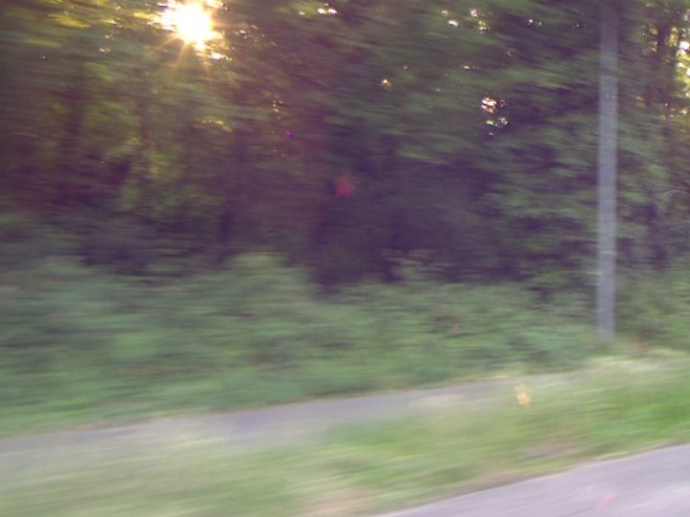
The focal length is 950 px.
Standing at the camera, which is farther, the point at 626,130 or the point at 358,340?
the point at 626,130

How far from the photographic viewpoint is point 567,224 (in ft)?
51.2

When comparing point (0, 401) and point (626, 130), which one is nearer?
point (0, 401)

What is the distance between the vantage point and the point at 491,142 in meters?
15.4

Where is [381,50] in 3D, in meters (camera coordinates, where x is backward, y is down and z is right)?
(-14.11, -3.00, 0.56)

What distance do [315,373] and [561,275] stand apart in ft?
21.8

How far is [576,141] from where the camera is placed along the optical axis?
14683 millimetres

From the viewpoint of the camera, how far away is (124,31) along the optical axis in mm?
12849

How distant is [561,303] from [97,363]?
27.4ft

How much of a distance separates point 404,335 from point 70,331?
4.34 m

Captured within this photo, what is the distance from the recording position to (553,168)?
49.6 feet

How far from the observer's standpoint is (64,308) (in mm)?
9711

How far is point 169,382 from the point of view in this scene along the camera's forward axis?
10.1m

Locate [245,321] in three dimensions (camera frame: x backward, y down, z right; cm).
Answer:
(-1139, 73, -118)

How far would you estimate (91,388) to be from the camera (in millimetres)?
9088

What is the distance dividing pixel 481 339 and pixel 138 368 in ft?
14.6

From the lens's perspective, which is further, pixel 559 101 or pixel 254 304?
pixel 559 101

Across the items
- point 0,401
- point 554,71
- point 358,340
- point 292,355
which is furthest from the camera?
point 554,71

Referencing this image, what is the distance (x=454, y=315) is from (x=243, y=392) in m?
4.31

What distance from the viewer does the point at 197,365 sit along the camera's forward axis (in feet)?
35.8

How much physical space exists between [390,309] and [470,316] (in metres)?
1.21

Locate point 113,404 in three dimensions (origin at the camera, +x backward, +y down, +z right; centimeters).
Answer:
(-892, 130, -214)

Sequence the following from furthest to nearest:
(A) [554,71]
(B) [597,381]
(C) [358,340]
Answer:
(A) [554,71]
(C) [358,340]
(B) [597,381]
